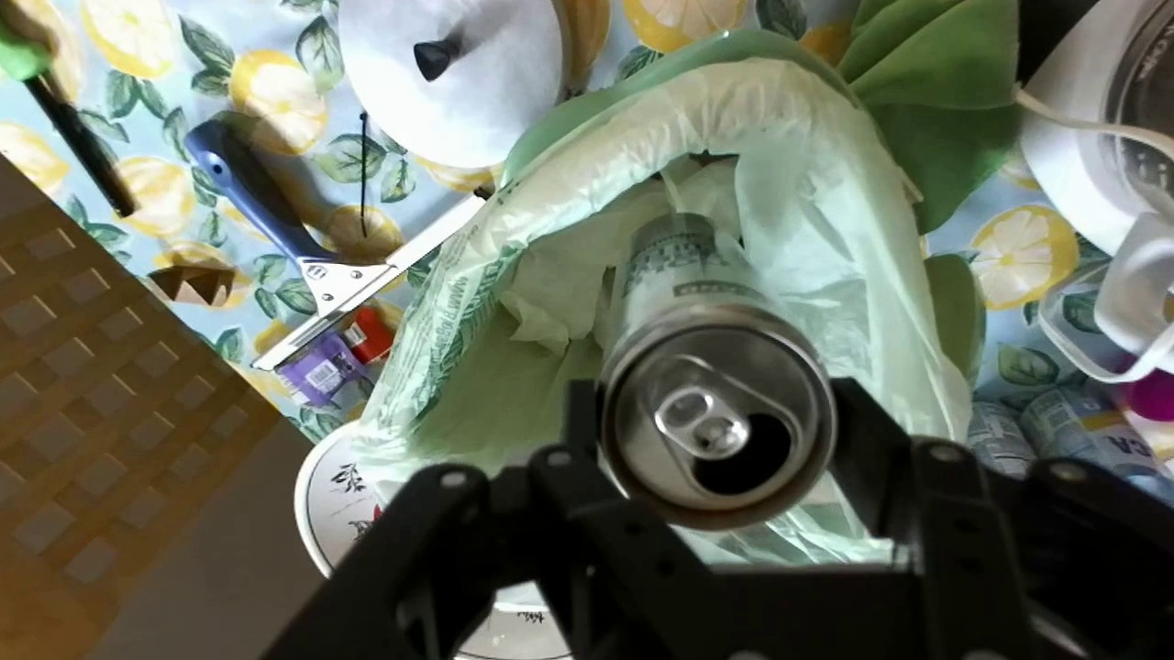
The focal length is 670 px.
(1) Seen from the wrist camera, is moving the can at 719,401 toward the bright-green cloth at 927,65 a move to the right or to the left?
Solution: Right.
(2) The can at 719,401 won't move. To reach it, does the bright-green cloth at 927,65 go up or down in the image?
Solution: Down.
(3) Considering the gripper fingers open to 80 mm, is the can at 719,401 too wide to fit between them?
Solution: No.
